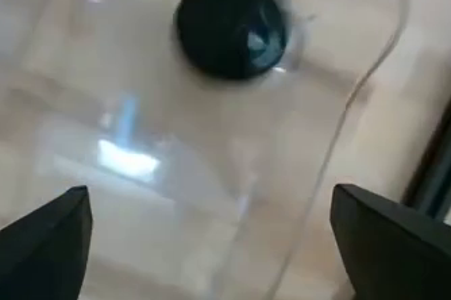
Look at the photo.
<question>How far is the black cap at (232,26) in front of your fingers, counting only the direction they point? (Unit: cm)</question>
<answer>~8 cm</answer>
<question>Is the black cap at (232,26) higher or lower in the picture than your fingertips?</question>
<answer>higher</answer>
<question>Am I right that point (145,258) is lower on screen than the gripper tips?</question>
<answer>yes</answer>
